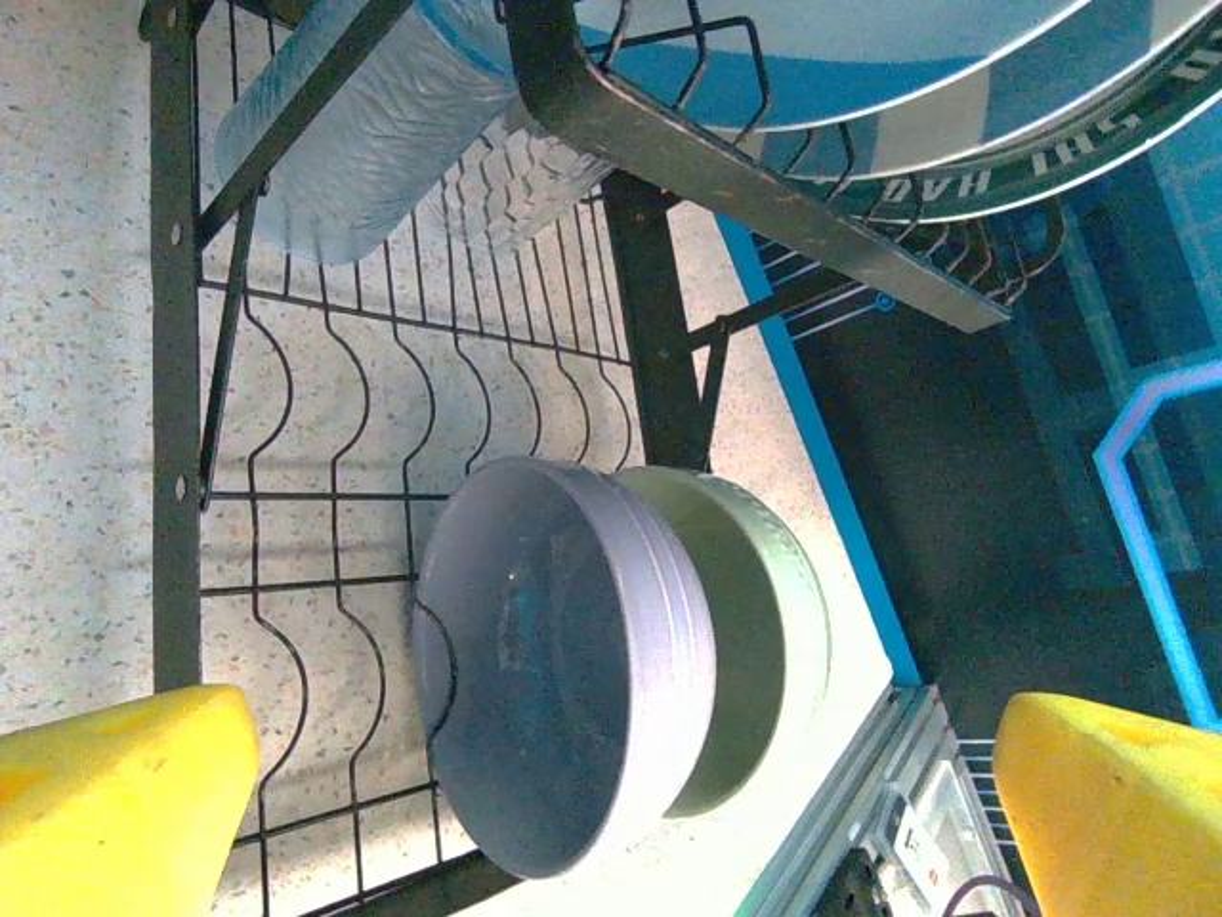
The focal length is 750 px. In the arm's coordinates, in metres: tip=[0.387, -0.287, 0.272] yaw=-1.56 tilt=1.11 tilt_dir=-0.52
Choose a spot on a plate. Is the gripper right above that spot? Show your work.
Plate: pixel (842, 58)
Going straight down, the gripper lands at: (106, 754)
Gap right in the picture ≈ 0.054 m
Gap up in the picture ≈ 0.151 m
Picture right, in the arm's axes = (cos(yaw), sin(yaw)) = (cos(-1.56), sin(-1.56)) = (0.011, -1.000)
Picture up, in the arm's axes = (-sin(yaw), cos(yaw)) = (1.000, 0.011)
Move = gap right × picture right + gap up × picture up = 0.054 × (0.011, -1.000) + 0.151 × (1.000, 0.011) = (0.152, -0.052) m
Target = tip + move = (0.387, -0.287) + (0.152, -0.052) = (0.539, -0.339) m
Distance to move = √(0.152² + (-0.052)²) = 0.161 m
Lined up (within 0.02 m)? 0.161 ≥ 0.02, so no
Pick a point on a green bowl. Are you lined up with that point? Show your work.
Green bowl: pixel (753, 568)
Going straight down, the gripper lands at: (106, 754)
Gap right in the picture ≈ 0.170 m
Gap up in the picture ≈ 0.072 m
Picture right, in the arm's axes = (cos(yaw), sin(yaw)) = (cos(-1.56), sin(-1.56)) = (0.011, -1.000)
Picture up, in the arm's axes = (-sin(yaw), cos(yaw)) = (1.000, 0.011)
Move = gap right × picture right + gap up × picture up = 0.170 × (0.011, -1.000) + 0.072 × (1.000, 0.011) = (0.074, -0.169) m
Target = tip + move = (0.387, -0.287) + (0.074, -0.169) = (0.461, -0.456) m
Distance to move = √(0.074² + (-0.169)²) = 0.184 m
Lined up (within 0.02 m)? 0.184 ≥ 0.02, so no
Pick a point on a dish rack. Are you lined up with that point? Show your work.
Dish rack: pixel (329, 400)
Going straight down, the gripper lands at: (106, 754)
Gap right in the picture ≈ 0.054 m
Gap up in the picture ≈ 0.159 m
Picture right, in the arm's axes = (cos(yaw), sin(yaw)) = (cos(-1.56), sin(-1.56)) = (0.011, -1.000)
Picture up, in the arm's axes = (-sin(yaw), cos(yaw)) = (1.000, 0.011)
Move = gap right × picture right + gap up × picture up = 0.054 × (0.011, -1.000) + 0.159 × (1.000, 0.011) = (0.160, -0.052) m
Target = tip + move = (0.387, -0.287) + (0.160, -0.052) = (0.547, -0.339) m
Distance to move = √(0.160² + (-0.052)²) = 0.168 m
Lined up (within 0.02 m)? 0.168 ≥ 0.02, so no
